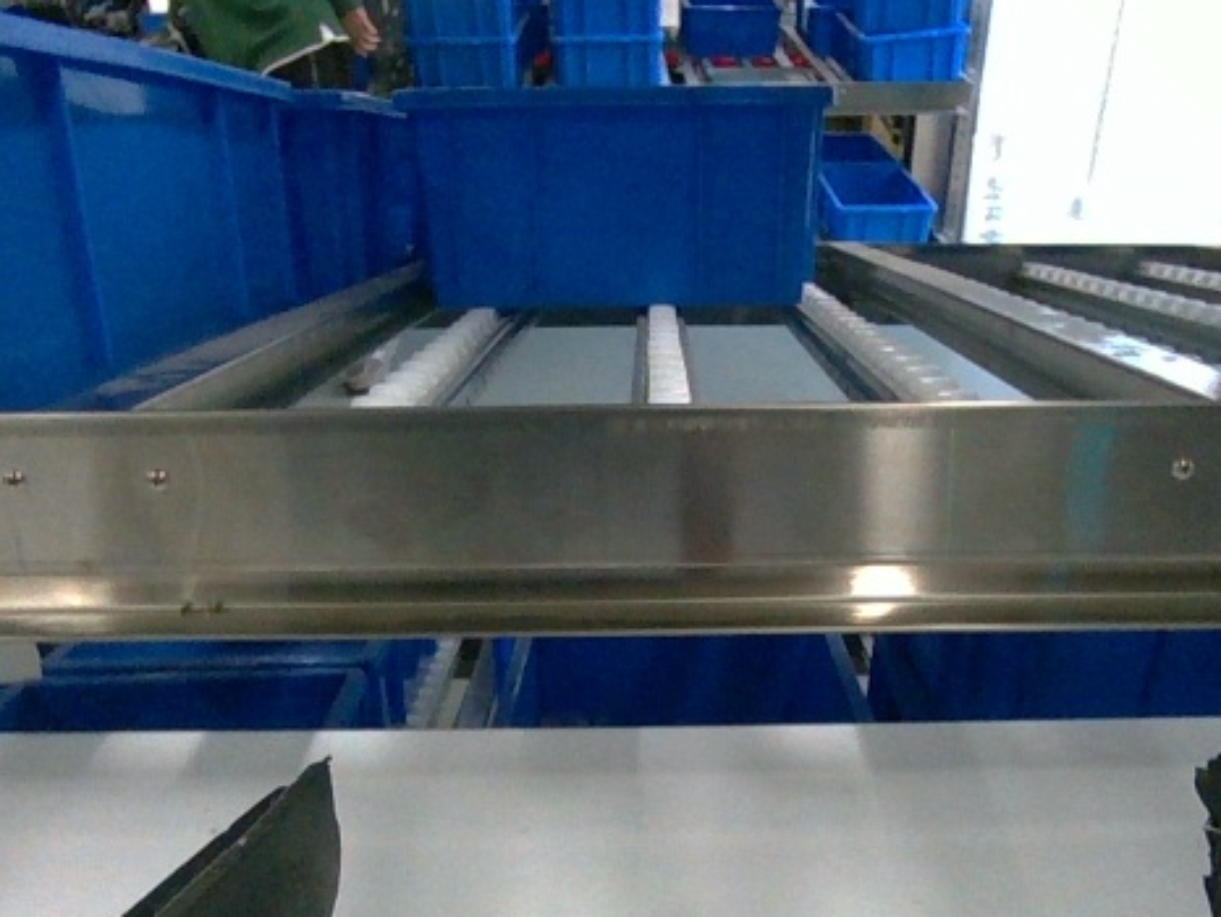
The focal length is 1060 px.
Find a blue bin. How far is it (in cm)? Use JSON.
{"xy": [538, 176], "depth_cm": 86.3}
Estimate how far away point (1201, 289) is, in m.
1.143
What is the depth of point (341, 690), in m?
1.052
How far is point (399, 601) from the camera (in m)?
0.441
